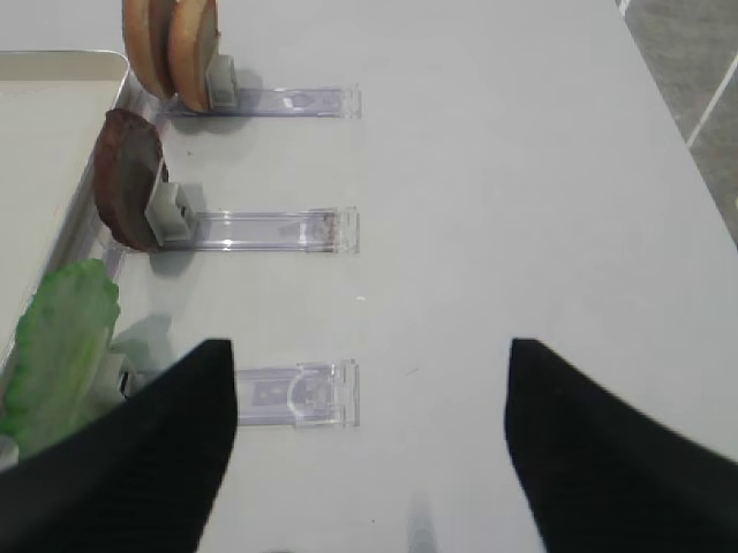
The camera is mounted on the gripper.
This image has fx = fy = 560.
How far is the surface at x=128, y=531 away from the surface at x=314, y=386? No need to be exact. 27 cm.
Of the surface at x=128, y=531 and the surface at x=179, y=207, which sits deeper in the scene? The surface at x=179, y=207.
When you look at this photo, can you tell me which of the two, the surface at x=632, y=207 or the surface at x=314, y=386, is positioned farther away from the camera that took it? The surface at x=632, y=207.
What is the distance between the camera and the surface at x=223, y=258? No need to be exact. 38 cm.
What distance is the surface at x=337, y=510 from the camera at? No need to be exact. 30 cm.
